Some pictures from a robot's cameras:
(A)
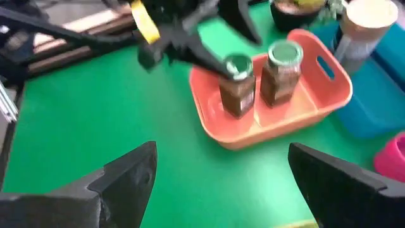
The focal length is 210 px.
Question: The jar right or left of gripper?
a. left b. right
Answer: b.

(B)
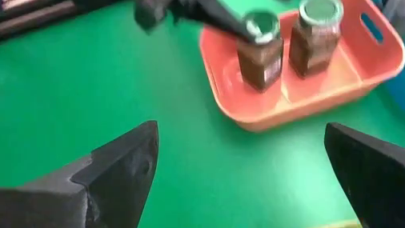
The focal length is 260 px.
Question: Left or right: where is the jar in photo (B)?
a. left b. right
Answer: b.

